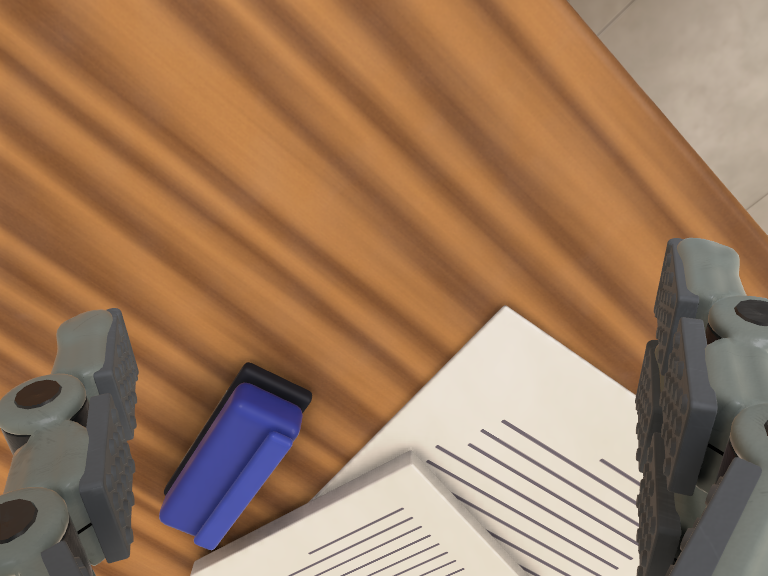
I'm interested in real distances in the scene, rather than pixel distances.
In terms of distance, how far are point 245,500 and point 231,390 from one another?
0.257 feet

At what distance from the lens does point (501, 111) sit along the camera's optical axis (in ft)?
1.18

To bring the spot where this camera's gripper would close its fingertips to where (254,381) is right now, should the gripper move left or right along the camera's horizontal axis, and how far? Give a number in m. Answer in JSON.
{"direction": "left", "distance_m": 0.091}

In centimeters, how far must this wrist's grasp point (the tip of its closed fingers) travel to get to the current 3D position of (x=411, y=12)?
24.4

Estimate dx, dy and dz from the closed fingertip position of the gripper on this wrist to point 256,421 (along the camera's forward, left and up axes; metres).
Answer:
(0.275, 0.086, -0.079)

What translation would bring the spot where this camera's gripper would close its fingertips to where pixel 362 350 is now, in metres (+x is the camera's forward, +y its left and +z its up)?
(0.296, 0.016, -0.033)

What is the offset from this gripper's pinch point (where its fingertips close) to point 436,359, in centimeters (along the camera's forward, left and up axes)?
(30.0, -3.6, -4.0)

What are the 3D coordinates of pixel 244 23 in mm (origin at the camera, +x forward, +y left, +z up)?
(336, 74, 141)

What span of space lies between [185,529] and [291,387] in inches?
5.55

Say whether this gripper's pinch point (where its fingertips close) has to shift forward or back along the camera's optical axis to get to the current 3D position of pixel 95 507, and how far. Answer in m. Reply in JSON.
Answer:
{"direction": "back", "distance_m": 0.047}

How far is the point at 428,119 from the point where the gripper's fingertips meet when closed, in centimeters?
24.2

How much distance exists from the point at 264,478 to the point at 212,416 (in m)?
0.06

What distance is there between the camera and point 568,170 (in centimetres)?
37.5

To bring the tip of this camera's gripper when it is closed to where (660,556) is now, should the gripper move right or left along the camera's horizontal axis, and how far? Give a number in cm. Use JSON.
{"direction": "right", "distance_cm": 4.5}

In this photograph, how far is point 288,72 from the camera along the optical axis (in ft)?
1.14

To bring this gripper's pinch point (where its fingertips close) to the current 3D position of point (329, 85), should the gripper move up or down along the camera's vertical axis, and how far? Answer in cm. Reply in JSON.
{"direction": "up", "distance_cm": 12.3}

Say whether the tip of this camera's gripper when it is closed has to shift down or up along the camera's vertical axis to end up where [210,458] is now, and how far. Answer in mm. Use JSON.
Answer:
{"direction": "down", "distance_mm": 108}

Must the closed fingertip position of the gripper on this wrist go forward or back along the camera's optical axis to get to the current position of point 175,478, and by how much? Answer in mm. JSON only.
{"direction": "forward", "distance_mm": 344}

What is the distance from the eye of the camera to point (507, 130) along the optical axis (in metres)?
0.36

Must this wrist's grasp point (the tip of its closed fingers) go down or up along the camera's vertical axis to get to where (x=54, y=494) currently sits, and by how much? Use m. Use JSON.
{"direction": "down", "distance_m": 0.021}
